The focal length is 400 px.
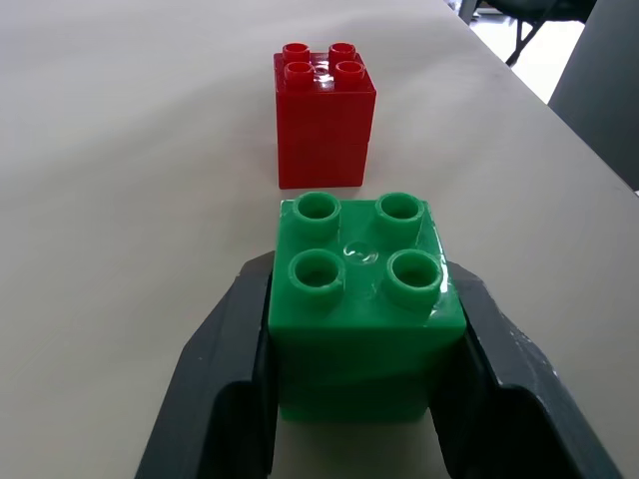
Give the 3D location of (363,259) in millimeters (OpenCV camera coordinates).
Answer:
(8, 4, 75)

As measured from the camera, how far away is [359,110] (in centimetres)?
12.4

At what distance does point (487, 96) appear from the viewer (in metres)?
0.196

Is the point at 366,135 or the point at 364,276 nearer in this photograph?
the point at 364,276

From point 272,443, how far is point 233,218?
0.251ft

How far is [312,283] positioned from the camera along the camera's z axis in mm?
72

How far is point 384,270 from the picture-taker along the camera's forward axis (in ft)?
0.221

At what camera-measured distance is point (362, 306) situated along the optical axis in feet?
0.219

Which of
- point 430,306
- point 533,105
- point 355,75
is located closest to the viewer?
point 430,306

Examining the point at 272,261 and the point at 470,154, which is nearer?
the point at 272,261

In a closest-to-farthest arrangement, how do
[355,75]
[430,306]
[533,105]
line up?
[430,306] < [355,75] < [533,105]

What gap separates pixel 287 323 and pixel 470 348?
0.100 feet

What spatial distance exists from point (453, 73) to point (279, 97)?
0.137 meters

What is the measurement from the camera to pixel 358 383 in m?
0.075

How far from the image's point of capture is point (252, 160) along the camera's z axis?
15.2 cm

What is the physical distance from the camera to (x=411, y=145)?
160 millimetres

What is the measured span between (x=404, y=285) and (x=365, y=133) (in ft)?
0.257

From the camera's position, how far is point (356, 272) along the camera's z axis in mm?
72

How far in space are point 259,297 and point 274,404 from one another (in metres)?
0.020

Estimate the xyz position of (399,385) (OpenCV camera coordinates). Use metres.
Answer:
(0.015, 0.028, 0.075)

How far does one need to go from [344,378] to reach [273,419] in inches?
0.59

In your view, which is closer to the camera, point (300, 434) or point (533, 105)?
point (300, 434)

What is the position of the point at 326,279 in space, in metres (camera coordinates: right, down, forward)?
(0.001, 0.007, 0.072)
